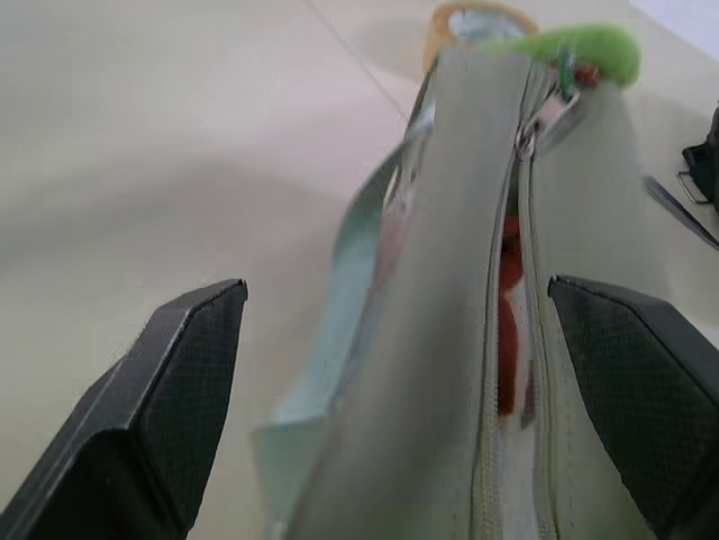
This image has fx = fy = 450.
The distance between the camera and point [484, 275] comes out to 0.111 m.
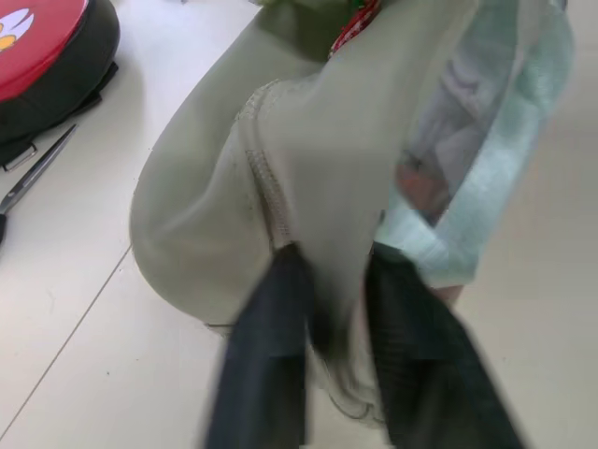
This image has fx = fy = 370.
The distance between the camera and point [81, 65] comes out to 0.330 m.
